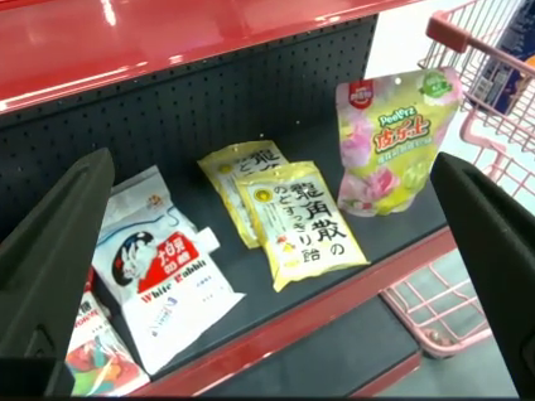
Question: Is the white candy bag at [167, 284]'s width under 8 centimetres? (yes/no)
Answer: No.

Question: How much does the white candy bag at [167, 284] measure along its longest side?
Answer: 9.0 inches.

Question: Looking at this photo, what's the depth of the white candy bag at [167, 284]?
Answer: 19.5 inches.

